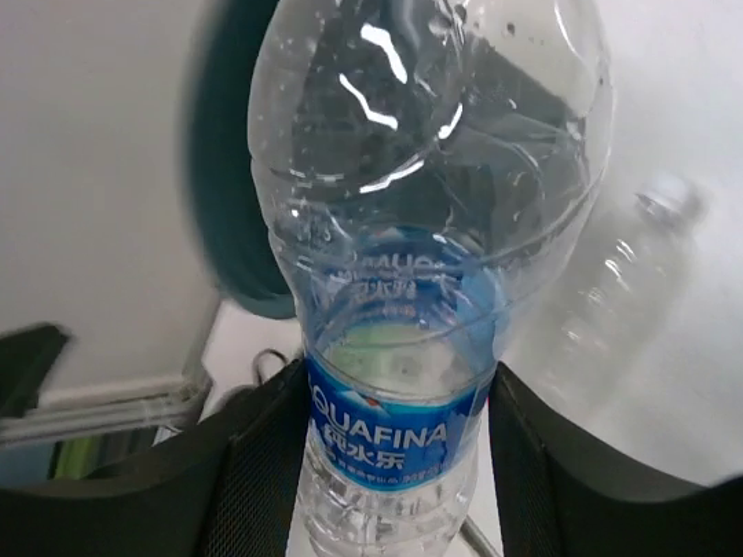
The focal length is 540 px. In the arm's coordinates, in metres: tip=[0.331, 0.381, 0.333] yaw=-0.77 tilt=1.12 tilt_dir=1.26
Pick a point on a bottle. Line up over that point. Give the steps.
Bottle: pixel (599, 315)
Where the gripper would land: (717, 349)
Offset right in the image ≈ -0.089 m
Offset up in the image ≈ 0.025 m
Image right, in the arm's axes = (cos(yaw), sin(yaw)) = (cos(-0.77), sin(-0.77)) = (0.718, -0.696)
Image up, in the arm's axes = (-sin(yaw), cos(yaw)) = (0.696, 0.718)
Move = offset right × image right + offset up × image up = -0.089 × (0.718, -0.696) + 0.025 × (0.696, 0.718) = (-0.047, 0.080) m
Goal = tip + move = (0.331, 0.381) + (-0.047, 0.080) = (0.284, 0.461) m
Distance to move = √((-0.047)² + 0.080²) = 0.093 m
Lined up already (within 0.02 m)? 0.093 ≥ 0.02, so no
